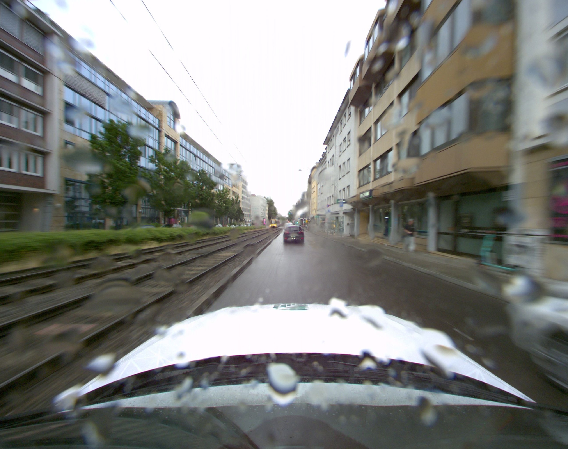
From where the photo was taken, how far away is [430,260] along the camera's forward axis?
792cm

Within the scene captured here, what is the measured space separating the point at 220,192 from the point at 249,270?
47.0 metres

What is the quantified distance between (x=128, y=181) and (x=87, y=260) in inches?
589

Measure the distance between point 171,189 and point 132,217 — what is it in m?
6.24

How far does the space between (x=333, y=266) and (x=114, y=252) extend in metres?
10.1

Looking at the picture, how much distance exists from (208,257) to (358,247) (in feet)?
28.0

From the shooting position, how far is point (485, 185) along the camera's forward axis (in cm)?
687

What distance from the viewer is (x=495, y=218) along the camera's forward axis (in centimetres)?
680

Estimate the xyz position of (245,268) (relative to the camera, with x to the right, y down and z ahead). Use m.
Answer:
(-1.47, 1.55, 7.31)

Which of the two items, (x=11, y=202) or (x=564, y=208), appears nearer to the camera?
(x=564, y=208)

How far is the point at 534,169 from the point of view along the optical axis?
558 cm

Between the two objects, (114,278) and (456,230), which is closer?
(114,278)

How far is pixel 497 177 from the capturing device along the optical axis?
21.1 feet

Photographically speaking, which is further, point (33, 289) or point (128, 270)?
point (128, 270)

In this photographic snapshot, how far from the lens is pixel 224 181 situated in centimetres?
6641

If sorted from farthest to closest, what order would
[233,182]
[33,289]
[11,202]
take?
[233,182]
[11,202]
[33,289]

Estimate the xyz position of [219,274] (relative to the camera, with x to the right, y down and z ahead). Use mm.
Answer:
(-2084, 1526, 6448)

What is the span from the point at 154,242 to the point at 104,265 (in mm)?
5684

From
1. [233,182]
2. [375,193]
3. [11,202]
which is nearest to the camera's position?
[375,193]

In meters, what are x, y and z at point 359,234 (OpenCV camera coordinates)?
(6.77, 1.07, 20.12)

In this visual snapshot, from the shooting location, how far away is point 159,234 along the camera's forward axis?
14172mm

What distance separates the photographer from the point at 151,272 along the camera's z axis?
636 cm

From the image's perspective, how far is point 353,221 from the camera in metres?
24.1
